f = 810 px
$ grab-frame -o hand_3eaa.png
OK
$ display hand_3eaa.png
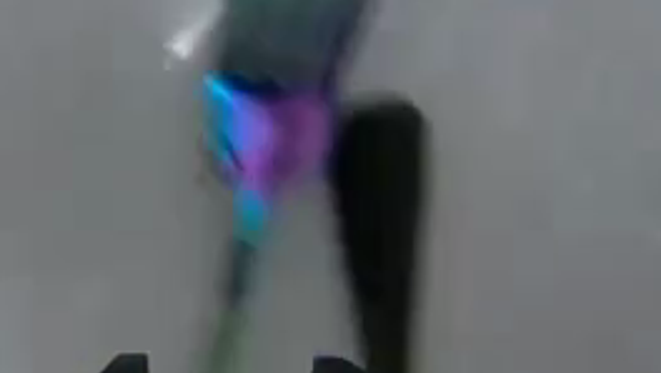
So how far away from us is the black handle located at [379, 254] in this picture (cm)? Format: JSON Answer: {"value_cm": 17.0}
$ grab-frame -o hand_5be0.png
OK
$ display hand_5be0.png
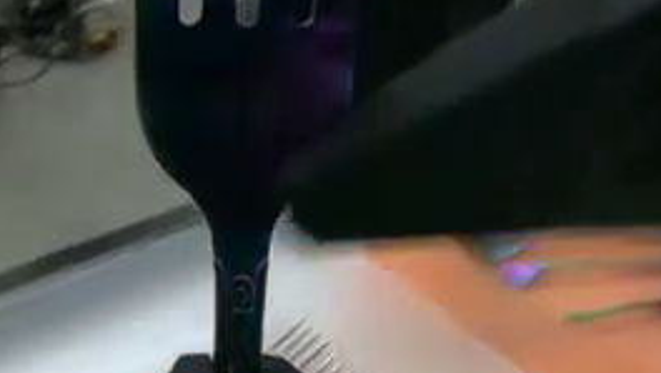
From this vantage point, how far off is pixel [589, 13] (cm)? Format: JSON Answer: {"value_cm": 9.8}
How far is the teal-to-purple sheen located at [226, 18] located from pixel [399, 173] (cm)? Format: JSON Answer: {"value_cm": 2.6}
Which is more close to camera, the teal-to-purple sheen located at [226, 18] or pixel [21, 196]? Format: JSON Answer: {"value": "teal-to-purple sheen located at [226, 18]"}
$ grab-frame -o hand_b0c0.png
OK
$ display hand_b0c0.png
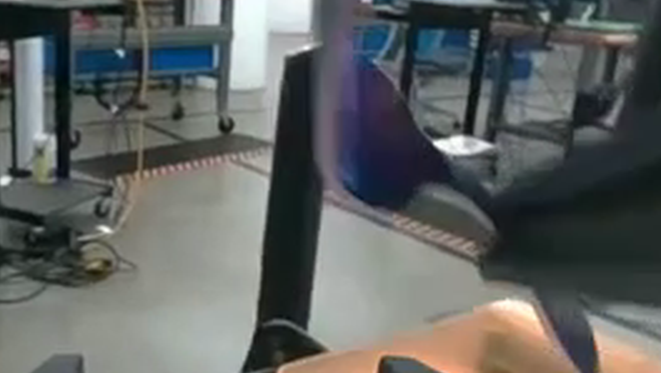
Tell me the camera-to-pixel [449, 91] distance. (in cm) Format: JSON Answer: {"value_cm": 557.8}
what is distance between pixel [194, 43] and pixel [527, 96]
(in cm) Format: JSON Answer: {"value_cm": 208.5}
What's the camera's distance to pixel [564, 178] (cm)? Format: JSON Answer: {"value_cm": 16.3}
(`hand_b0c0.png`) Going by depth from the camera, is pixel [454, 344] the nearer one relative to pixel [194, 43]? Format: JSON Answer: {"value": true}
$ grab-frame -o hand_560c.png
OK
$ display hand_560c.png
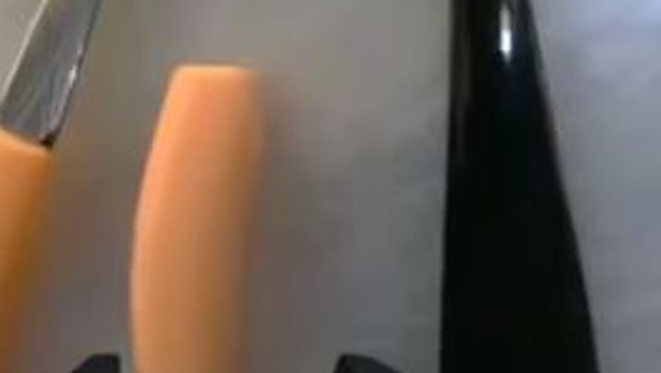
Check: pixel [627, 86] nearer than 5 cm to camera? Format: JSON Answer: {"value": false}
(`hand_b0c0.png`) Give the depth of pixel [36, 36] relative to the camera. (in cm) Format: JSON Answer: {"value_cm": 329.0}
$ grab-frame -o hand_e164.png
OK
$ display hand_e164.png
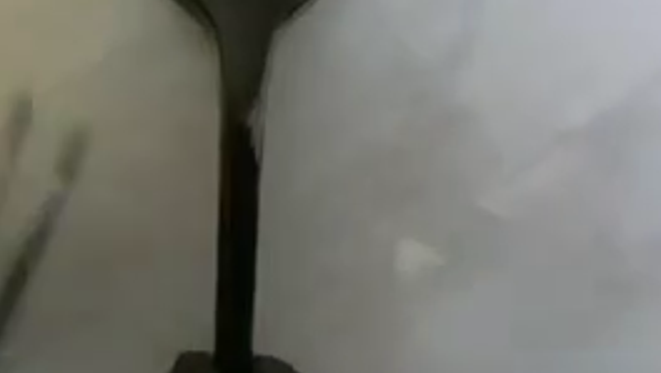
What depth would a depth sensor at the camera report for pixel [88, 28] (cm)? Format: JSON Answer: {"value_cm": 9.9}
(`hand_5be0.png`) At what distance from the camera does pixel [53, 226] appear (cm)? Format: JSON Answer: {"value_cm": 194.2}
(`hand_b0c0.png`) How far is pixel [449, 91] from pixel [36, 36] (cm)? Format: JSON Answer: {"value_cm": 301.1}
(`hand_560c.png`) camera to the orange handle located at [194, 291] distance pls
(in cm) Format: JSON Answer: {"value_cm": 10.0}
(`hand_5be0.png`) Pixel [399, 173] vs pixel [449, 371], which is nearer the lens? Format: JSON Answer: {"value": "pixel [399, 173]"}
